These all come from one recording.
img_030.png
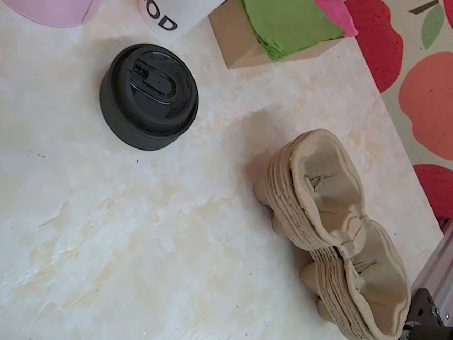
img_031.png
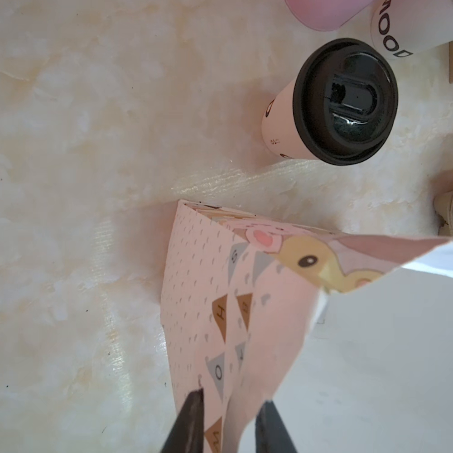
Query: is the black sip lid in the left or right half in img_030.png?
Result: Left
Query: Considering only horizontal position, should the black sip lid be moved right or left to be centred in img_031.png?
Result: Left
